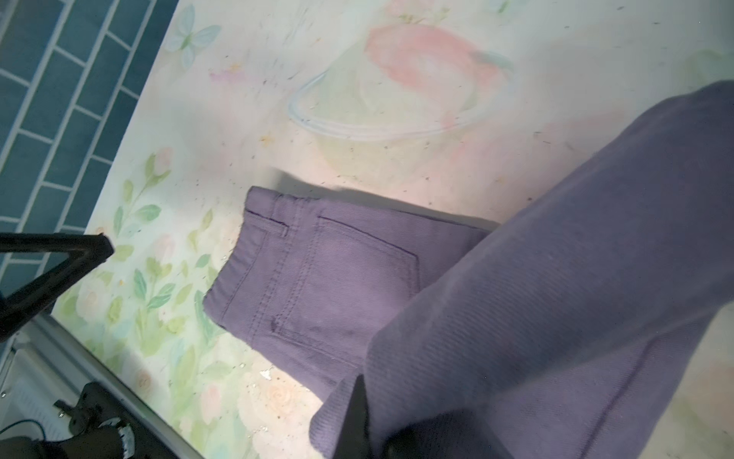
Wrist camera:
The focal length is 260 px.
Question: Find the depth of the surface at <181, 121>.
Answer: It's 16.0 inches away.

Question: What distance is the surface at <290, 427> from the camera at?
Answer: The camera is 11.3 inches from the surface at <290, 427>.

Question: How far off is the surface at <290, 427> from the surface at <460, 191>?
Answer: Straight line: 12.0 inches.

Question: Pick the nearer of the surface at <200, 127> and the surface at <460, 191>.
Answer: That would be the surface at <460, 191>.

Question: Report the depth value at the surface at <377, 404>.
Answer: It's about 2.9 inches away.

